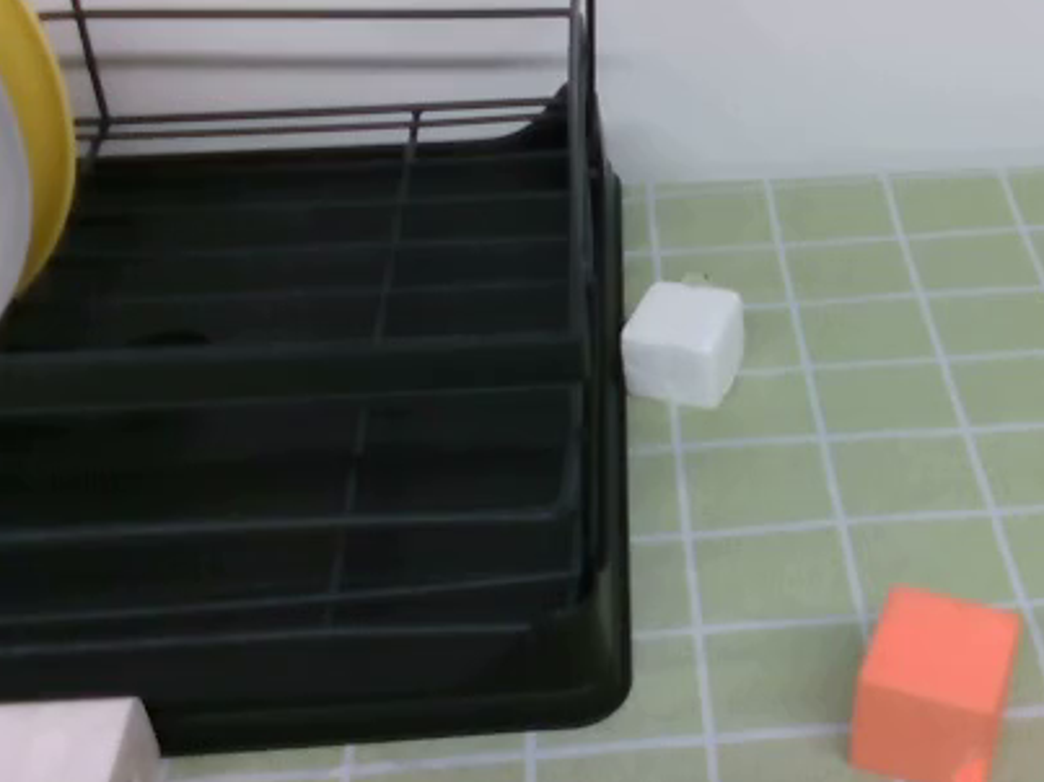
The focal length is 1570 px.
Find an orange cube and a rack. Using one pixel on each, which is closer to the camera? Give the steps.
Orange cube: pixel (936, 684), depth ~ 41.1 cm
Rack: pixel (301, 513), depth ~ 48.8 cm
Compare the depths: 41.1 < 48.8
Closer: orange cube
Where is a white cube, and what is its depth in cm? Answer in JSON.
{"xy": [682, 345], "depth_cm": 54.5}
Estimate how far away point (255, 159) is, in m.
0.660
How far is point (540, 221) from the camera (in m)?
0.624
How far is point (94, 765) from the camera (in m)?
0.396
